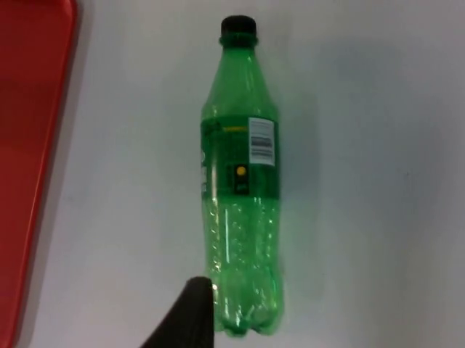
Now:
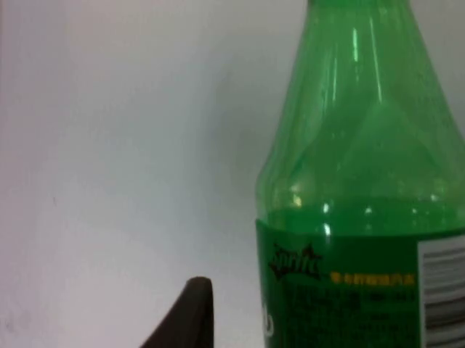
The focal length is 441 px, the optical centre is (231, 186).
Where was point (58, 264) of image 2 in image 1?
[104, 171]
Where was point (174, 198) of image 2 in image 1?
[168, 138]
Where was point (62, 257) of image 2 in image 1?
[107, 167]
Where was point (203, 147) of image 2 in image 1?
[185, 115]
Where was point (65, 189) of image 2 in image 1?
[113, 133]
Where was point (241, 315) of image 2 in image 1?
[196, 193]
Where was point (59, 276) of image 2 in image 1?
[104, 177]
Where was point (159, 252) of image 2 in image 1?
[158, 164]
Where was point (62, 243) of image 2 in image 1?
[108, 160]
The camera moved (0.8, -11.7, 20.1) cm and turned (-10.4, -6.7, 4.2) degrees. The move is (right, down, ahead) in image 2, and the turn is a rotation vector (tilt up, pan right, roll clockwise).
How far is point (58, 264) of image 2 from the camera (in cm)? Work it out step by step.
Same point in image 1: (104, 171)
Lens distortion: small
Without the rotation = (104, 171) rotated by (10.4, 6.7, -4.2) degrees = (153, 98)
Parallax in y = 98 − 264 = -166 px
Pixels from centre = 98 − 186 = -88 px
Depth = (focal length × move down − pixels from centre × move ahead) ÷ parallax = (441 × (-11.7) − (-88) × 20.1) ÷ (-166) = (-5159.7 − (-1768.8)) ÷ (-166) = -3390.9 ÷ (-166) = 20.4 cm
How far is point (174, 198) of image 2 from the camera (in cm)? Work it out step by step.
Same point in image 1: (168, 138)
Lens distortion: small
Without the rotation = (168, 138) rotated by (10.4, 6.7, -4.2) degrees = (212, 58)
Parallax in y = 58 − 198 = -140 px
Pixels from centre = 58 − 186 = -128 px
Depth = (focal length × move down − pixels from centre × move ahead) ÷ parallax = (441 × (-11.7) − (-128) × 20.1) ÷ (-140) = (-5159.7 − (-2572.8)) ÷ (-140) = -2586.9 ÷ (-140) = 18.5 cm
